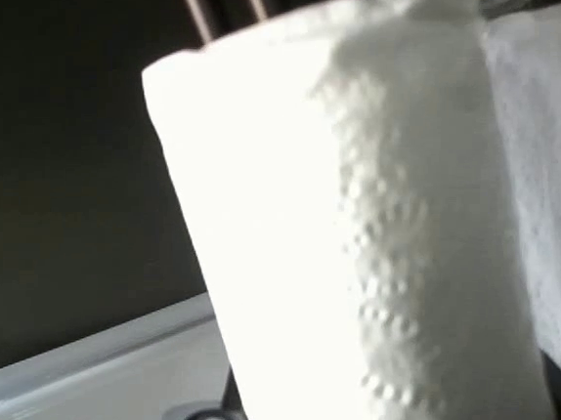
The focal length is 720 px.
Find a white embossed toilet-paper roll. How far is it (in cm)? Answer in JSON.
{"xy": [324, 119], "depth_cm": 11.1}
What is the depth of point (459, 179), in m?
0.12
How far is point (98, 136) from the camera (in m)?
0.59
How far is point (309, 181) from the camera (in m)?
0.12
